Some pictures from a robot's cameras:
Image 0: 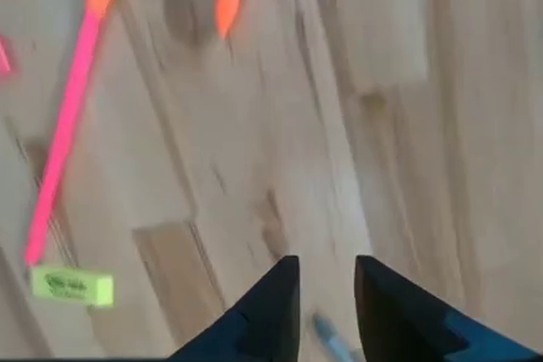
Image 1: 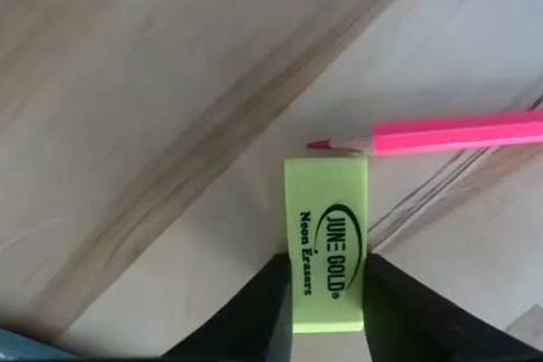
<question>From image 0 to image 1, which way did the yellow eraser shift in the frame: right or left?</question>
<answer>right</answer>
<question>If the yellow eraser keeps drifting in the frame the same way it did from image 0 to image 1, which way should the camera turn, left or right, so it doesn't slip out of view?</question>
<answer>right</answer>
